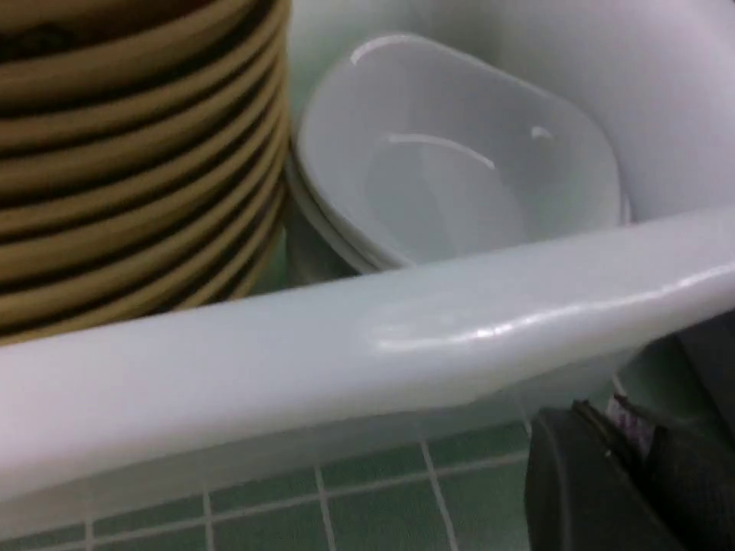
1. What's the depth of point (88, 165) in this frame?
The depth is 16.3 centimetres.
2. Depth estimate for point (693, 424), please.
Somewhere near 32.1 centimetres.
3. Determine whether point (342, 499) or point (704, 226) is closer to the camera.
Point (704, 226).
